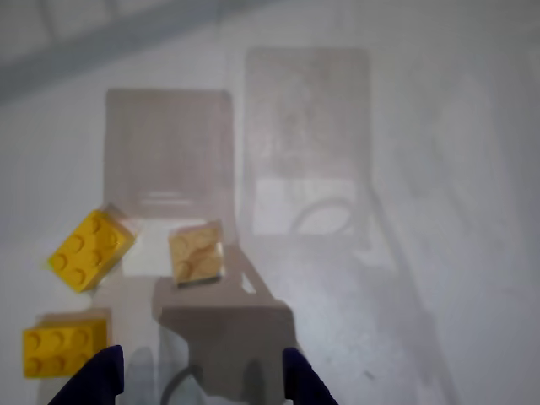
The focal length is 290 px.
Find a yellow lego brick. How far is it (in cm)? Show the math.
Pixel: (93, 249)
Opposite edges: (64, 281), (116, 223)
Apparent size = sqrt((116 - 64)^2 + (281 - 223)^2) = 78 px
Actual size ≈ 2.7 cm
Depth = focal length * actual size / apparent size = 290 * 2.7 / 78 = 10.0 cm
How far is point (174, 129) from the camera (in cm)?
11.6
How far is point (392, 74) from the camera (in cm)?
12.1
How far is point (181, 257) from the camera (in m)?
0.109
